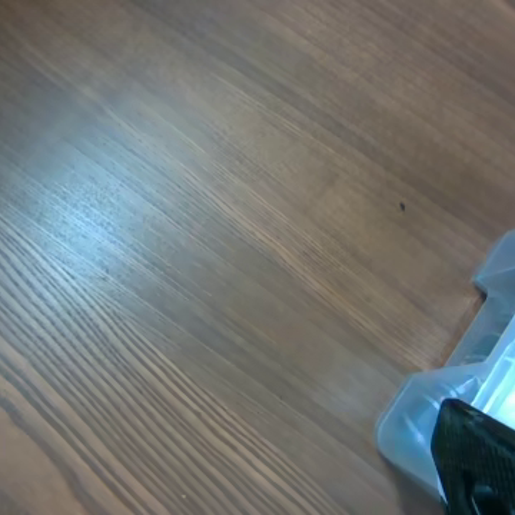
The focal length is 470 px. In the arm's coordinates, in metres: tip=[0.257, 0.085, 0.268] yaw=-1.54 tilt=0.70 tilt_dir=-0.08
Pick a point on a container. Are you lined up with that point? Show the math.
Container: at (487, 369)
Where the gripper would land, going straight down: (178, 385)
Offset right in the picture: about 0.187 m
Offset up in the picture: about 0.012 m
Picture right, in the arm's axes = (cos(yaw), sin(yaw)) = (cos(-1.54), sin(-1.54)) = (0.031, -1.000)
Picture up, in the arm's axes = (-sin(yaw), cos(yaw)) = (1.000, 0.031)
Move = offset right * picture right + offset up * picture up = 0.187 * (0.031, -1.000) + 0.012 * (1.000, 0.031) = (0.018, -0.187) m
New position = tip + move = (0.257, 0.085) + (0.018, -0.187) = (0.275, -0.102) m
Distance to move = sqrt(0.018^2 + (-0.187)^2) = 0.188 m
Lined up (within 0.02 m)? 0.188 >= 0.02, so no
